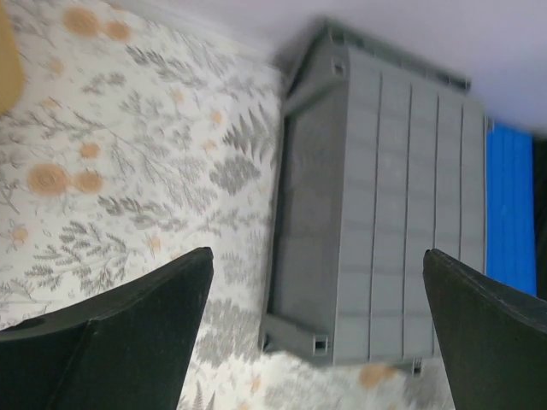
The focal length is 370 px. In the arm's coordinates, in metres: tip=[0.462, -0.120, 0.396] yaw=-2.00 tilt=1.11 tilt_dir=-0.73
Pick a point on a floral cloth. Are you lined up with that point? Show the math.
Floral cloth: at (117, 175)
Spot straight below the gripper: (170, 261)
Gap right in the picture: about -0.069 m
Gap up in the picture: about 0.106 m
Picture right, in the arm's axes = (cos(yaw), sin(yaw)) = (cos(-2.00), sin(-2.00)) = (-0.416, -0.909)
Picture up, in the arm's axes = (-sin(yaw), cos(yaw)) = (0.909, -0.416)
Move = gap right * picture right + gap up * picture up = -0.069 * (-0.416, -0.909) + 0.106 * (0.909, -0.416) = (0.125, 0.019) m
Goal = tip + move = (0.462, -0.120) + (0.125, 0.019) = (0.587, -0.101) m
Length of the move = sqrt(0.125^2 + 0.019^2) = 0.126 m
Lined up (within 0.02 m)? 0.126 >= 0.02, so no
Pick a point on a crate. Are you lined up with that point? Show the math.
Crate: at (381, 200)
Spot straight below the gripper: (170, 261)
Gap right in the picture: about 0.213 m
Gap up in the picture: about 0.075 m
Picture right, in the arm's axes = (cos(yaw), sin(yaw)) = (cos(-2.00), sin(-2.00)) = (-0.416, -0.909)
Picture up, in the arm's axes = (-sin(yaw), cos(yaw)) = (0.909, -0.416)
Move = gap right * picture right + gap up * picture up = 0.213 * (-0.416, -0.909) + 0.075 * (0.909, -0.416) = (-0.020, -0.225) m
Goal = tip + move = (0.462, -0.120) + (-0.020, -0.225) = (0.442, -0.345) m
Length of the move = sqrt((-0.020)^2 + (-0.225)^2) = 0.226 m
Lined up (within 0.02 m)? 0.226 >= 0.02, so no
